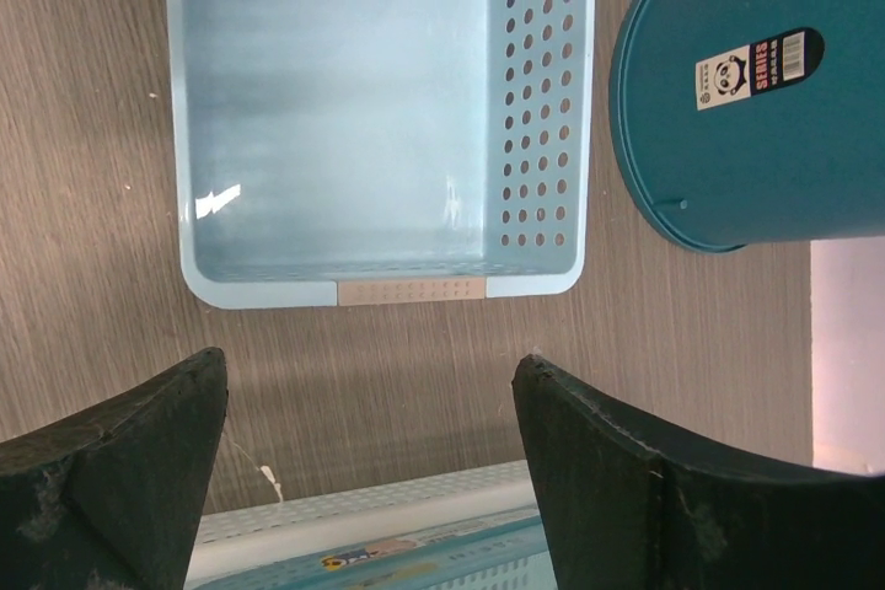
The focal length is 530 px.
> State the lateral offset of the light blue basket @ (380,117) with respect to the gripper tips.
0.004 metres right
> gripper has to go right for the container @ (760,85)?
Yes
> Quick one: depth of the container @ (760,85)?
~0.310 metres
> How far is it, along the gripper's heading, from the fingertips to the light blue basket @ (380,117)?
~0.213 metres
